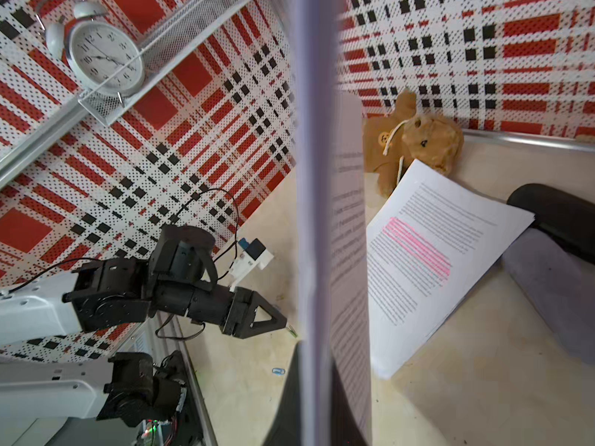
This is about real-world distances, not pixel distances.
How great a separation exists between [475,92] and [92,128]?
2.641 feet

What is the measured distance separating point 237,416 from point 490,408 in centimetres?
37.7

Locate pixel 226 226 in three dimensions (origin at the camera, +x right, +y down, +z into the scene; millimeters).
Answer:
(-220, 10, 804)

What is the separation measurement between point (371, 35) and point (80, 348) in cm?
101.7

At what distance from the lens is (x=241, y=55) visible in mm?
661

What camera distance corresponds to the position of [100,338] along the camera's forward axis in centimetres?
70.5

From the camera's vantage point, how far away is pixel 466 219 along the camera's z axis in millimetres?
396

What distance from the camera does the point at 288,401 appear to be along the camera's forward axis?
0.228ft

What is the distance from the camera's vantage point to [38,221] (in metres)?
0.563

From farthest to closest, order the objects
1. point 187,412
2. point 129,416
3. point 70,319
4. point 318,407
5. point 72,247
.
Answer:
point 72,247, point 187,412, point 129,416, point 70,319, point 318,407

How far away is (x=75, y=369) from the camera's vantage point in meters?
0.398

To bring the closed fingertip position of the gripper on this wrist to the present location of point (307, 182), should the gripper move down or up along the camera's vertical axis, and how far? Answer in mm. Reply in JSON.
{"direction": "up", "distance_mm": 57}

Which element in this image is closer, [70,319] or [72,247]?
[70,319]

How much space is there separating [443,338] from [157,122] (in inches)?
27.96

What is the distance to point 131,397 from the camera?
0.419 meters

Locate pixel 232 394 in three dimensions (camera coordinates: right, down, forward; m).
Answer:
(-0.116, 0.290, 0.466)

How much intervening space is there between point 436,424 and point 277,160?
713mm

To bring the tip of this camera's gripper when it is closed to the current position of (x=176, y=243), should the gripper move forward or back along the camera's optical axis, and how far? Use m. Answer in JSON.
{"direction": "forward", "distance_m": 0.253}

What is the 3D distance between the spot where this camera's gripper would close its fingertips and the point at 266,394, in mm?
406

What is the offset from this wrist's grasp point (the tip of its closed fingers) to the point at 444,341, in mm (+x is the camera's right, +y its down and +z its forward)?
(200, 104, 244)

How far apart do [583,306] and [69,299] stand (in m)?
0.585

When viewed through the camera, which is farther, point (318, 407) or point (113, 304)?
point (113, 304)

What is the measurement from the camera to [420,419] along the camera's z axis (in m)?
0.309

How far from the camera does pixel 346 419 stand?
0.063 m

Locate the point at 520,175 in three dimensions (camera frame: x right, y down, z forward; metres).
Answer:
(0.384, -0.076, 0.408)

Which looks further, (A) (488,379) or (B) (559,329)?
(A) (488,379)

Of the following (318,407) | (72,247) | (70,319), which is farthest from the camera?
(72,247)
